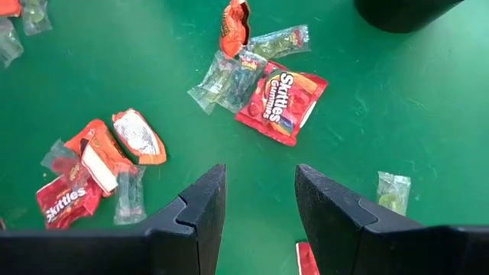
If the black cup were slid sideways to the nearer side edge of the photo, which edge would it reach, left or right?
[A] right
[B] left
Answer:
[A] right
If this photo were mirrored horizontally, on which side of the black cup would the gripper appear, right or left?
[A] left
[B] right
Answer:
[B] right
